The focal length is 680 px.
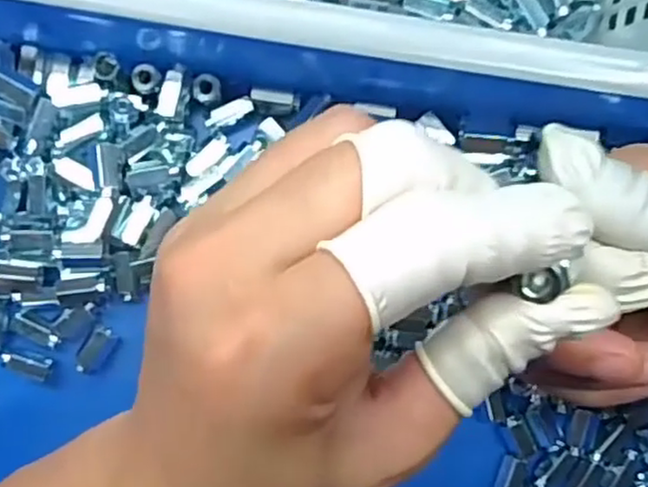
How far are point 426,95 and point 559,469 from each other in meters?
0.18

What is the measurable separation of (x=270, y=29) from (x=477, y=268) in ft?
0.45

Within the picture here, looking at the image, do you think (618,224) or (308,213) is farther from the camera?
(618,224)

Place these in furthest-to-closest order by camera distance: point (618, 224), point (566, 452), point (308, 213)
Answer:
point (566, 452) > point (618, 224) > point (308, 213)

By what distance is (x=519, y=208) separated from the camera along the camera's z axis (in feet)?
0.44

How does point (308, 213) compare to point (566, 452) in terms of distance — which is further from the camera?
point (566, 452)

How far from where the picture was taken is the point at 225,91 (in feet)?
0.96

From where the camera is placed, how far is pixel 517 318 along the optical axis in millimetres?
145

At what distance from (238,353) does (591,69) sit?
0.17 meters

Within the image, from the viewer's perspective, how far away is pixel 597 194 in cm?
16.9

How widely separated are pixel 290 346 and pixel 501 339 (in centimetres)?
5.2

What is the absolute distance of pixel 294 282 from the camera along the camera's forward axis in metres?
0.12

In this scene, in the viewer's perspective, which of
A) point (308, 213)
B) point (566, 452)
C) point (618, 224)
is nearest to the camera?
point (308, 213)

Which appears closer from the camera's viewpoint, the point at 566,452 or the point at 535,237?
the point at 535,237

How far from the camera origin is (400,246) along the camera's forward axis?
123 mm

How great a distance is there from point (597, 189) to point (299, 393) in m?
0.09

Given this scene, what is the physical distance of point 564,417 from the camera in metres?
0.31

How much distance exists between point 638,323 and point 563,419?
0.348 ft

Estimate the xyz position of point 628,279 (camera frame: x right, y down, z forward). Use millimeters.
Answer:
(75, 10, 172)

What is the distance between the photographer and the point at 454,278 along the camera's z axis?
123 mm

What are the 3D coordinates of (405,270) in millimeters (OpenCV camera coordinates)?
(14, 5, 121)

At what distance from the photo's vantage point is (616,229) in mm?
170

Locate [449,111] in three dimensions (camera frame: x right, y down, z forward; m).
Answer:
(0.052, -0.053, 0.297)
